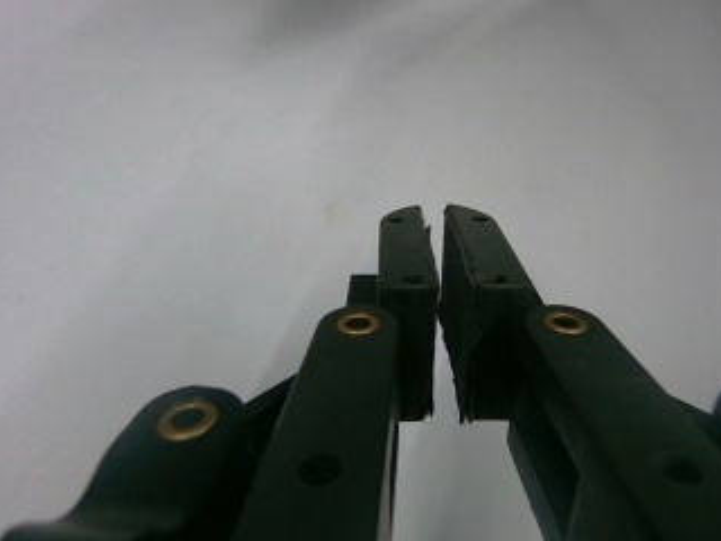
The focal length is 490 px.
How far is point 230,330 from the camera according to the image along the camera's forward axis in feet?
0.460

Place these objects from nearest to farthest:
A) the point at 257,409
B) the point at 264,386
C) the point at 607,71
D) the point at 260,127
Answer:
the point at 257,409 → the point at 264,386 → the point at 260,127 → the point at 607,71

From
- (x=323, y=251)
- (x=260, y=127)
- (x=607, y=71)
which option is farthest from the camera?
(x=607, y=71)

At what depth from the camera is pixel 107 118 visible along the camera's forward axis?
0.569 feet

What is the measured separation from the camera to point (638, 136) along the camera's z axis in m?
0.189

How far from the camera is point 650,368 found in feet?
0.465

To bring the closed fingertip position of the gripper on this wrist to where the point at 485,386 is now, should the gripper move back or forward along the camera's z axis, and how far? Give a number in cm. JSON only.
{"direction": "back", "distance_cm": 2.5}

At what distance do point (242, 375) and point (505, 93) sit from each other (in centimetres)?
14.9

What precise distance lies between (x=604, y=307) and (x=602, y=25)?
0.502 ft

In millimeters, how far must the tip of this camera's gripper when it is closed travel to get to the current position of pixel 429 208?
61

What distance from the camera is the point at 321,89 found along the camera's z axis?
0.189m

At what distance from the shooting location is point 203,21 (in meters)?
0.202

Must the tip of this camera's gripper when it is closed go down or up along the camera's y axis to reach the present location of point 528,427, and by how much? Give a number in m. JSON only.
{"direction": "down", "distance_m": 0.029}

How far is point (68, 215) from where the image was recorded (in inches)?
6.07

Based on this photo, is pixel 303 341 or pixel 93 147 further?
pixel 93 147

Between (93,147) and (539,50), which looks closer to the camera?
(93,147)

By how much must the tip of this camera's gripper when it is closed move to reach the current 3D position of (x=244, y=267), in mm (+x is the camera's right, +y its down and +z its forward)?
(-48, 4, 43)

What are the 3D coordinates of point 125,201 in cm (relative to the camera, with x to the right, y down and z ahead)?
(-7.3, -2.1, 15.8)

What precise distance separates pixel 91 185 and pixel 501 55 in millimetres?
167

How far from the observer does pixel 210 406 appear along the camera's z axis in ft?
0.211

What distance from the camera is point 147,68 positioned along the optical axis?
7.34 inches

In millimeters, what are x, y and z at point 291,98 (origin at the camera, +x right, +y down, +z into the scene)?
(-25, -65, 186)

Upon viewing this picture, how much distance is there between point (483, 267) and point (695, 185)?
0.490 ft

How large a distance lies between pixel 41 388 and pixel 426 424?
0.324 feet

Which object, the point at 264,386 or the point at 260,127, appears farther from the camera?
the point at 260,127

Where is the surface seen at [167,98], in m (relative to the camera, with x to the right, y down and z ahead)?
(-0.068, -0.062, 0.180)
